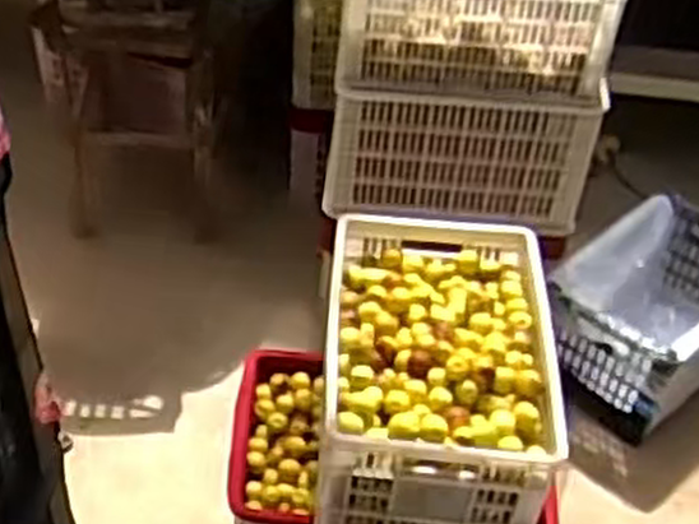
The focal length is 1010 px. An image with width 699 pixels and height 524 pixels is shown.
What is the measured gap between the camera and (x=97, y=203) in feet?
7.387

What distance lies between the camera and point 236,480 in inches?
60.15

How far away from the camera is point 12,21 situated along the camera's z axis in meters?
2.290

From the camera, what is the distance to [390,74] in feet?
5.836

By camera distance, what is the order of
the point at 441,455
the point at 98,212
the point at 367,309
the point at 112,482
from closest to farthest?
1. the point at 441,455
2. the point at 367,309
3. the point at 112,482
4. the point at 98,212

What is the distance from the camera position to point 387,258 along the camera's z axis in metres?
1.581

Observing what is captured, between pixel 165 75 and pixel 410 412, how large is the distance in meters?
1.363

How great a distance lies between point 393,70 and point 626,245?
1.962 feet

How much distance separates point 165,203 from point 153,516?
771mm

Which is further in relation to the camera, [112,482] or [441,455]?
[112,482]

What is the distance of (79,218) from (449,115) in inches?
35.30

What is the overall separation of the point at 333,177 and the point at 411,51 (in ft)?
0.947

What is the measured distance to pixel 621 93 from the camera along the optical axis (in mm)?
2616

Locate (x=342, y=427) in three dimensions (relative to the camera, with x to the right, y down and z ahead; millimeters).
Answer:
(-11, 216, 1310)

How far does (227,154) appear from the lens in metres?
2.300

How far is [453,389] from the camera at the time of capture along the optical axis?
136.2 cm

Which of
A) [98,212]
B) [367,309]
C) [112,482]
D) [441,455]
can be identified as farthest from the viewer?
[98,212]

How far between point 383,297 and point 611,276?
62.7 centimetres

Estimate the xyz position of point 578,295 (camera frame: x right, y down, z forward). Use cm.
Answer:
(40.2, 6.4, 189.3)

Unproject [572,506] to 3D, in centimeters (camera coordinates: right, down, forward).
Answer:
(40.7, 45.8, 191.9)

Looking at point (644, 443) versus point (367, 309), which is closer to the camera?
point (367, 309)

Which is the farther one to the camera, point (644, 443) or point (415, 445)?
point (644, 443)

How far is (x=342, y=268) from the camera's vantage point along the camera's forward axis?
4.972ft
